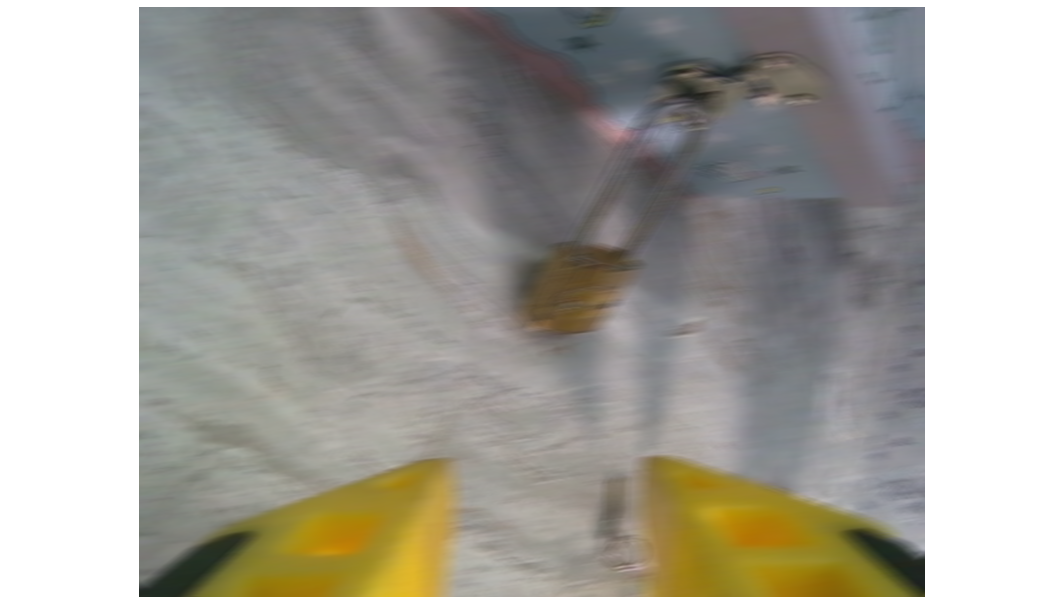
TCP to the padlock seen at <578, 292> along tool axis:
57 millimeters
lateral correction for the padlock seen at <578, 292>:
Right by 9 millimeters
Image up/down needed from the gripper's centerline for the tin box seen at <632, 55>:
Up
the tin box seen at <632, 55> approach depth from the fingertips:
60 millimeters
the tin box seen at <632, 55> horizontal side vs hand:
Right
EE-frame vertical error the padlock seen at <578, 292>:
Up by 15 millimeters
